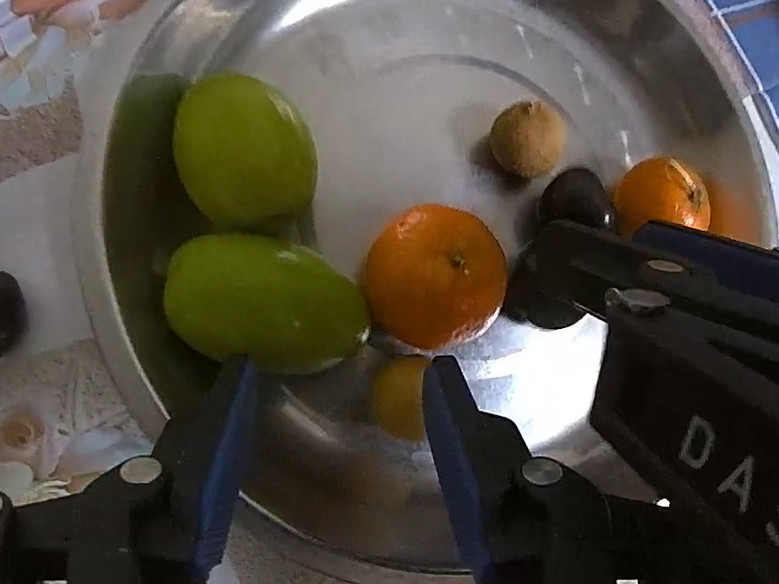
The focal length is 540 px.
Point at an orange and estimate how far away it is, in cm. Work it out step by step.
Pixel: (435, 267)
Endpoints: (412, 346), (458, 208)
Size in the image = √((458 - 412)² + (346 - 208)²) = 145 px
Real size ≈ 3.9 cm
Depth = focal length · real size / size in the image = 540 · 3.9 / 145 = 14.5 cm
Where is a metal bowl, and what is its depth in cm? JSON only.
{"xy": [401, 13], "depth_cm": 19.2}
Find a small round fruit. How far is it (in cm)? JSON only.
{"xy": [527, 133], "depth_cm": 16.2}
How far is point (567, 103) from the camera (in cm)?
19.2
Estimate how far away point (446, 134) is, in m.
0.183
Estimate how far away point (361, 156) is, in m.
0.178
